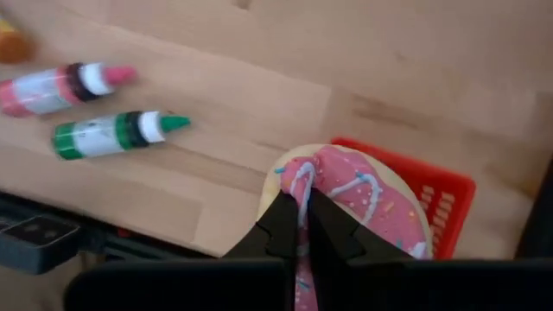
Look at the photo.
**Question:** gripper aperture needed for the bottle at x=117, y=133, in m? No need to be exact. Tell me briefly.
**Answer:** From the image, the width of the bottle at x=117, y=133 is estimated at 0.03 metres.

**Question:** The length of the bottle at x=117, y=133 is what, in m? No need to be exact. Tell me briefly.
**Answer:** Lengthwise, the bottle at x=117, y=133 comes in at around 0.12 metres.

